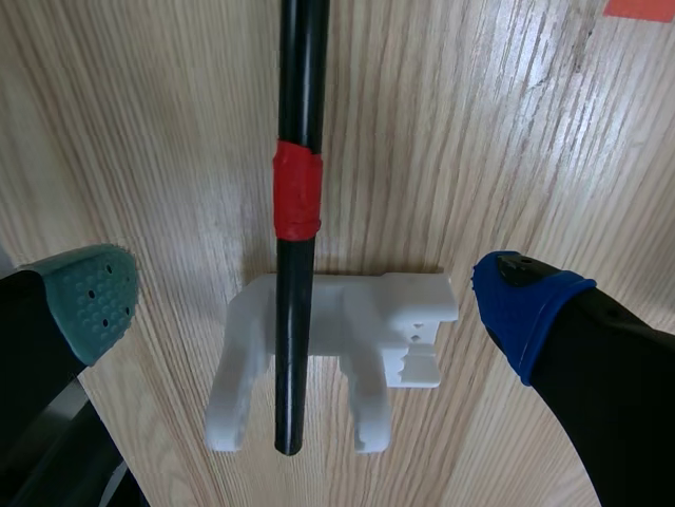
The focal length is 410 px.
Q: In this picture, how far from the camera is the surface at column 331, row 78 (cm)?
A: Roughly 12.3 cm from the viewpoint.
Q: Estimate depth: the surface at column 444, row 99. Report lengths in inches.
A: Around 5.0 in.
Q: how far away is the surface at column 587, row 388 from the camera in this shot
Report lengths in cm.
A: 7.3 cm, roughly.
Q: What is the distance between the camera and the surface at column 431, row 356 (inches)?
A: Depth: 6.9 in.
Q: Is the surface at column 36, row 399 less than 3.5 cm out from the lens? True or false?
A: False.
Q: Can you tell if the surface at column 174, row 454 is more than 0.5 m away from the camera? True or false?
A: False.
